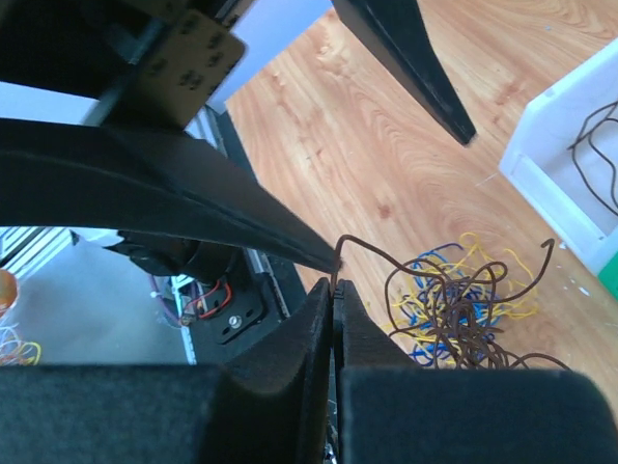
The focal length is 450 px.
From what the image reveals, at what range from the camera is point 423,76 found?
0.417 feet

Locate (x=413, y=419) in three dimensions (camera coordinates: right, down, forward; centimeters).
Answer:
(0.7, 1.3, 3.1)

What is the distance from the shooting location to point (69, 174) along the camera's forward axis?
10.1 centimetres

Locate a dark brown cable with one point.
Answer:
(439, 317)

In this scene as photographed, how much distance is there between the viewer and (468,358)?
34.6 centimetres

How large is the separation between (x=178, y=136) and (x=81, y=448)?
131 millimetres

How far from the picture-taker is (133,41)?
124 mm

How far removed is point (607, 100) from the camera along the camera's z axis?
1.075 feet

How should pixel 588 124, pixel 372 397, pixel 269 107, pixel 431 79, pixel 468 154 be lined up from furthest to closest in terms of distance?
pixel 269 107 > pixel 468 154 > pixel 588 124 > pixel 431 79 > pixel 372 397

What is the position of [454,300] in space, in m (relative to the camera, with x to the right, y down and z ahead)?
(0.126, 0.059, 0.374)

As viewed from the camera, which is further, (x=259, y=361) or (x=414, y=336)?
(x=414, y=336)

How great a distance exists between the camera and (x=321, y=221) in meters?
0.50

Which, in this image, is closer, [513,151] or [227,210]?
[227,210]

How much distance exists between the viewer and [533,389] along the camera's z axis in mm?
32

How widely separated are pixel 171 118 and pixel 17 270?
83.9 cm

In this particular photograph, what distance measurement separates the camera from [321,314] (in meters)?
0.11

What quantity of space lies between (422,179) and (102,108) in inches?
14.10

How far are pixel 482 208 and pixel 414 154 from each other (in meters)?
0.10
